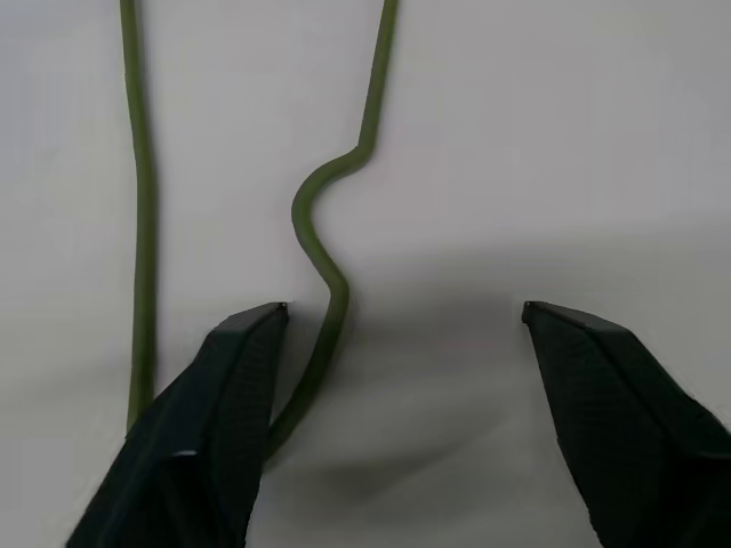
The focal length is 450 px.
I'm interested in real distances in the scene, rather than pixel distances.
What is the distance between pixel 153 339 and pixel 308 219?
4.4cm

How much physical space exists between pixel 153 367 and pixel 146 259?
0.081ft

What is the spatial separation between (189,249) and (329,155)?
0.04 metres

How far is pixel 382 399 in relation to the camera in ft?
0.33

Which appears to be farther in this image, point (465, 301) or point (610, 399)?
point (465, 301)

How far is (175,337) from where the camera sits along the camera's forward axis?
3.99 inches

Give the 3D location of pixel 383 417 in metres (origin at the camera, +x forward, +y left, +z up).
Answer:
(0.099, -0.005, -0.032)

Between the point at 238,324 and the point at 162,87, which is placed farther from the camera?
the point at 162,87

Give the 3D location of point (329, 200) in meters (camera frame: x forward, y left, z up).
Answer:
(0.110, 0.007, 0.018)

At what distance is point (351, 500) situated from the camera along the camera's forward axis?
95 millimetres

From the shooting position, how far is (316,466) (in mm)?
96

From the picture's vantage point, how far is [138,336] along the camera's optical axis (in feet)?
0.33

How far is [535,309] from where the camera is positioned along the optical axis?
93mm

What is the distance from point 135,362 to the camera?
9.8 cm

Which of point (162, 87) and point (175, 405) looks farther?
point (162, 87)

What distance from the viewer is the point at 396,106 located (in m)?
0.12

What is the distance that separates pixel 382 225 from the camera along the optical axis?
109 mm

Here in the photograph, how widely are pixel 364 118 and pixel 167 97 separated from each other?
0.05 metres

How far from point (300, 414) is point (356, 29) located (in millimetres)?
101

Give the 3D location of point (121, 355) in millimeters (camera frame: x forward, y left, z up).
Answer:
(100, 53, -18)

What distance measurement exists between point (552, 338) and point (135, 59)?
0.12 meters
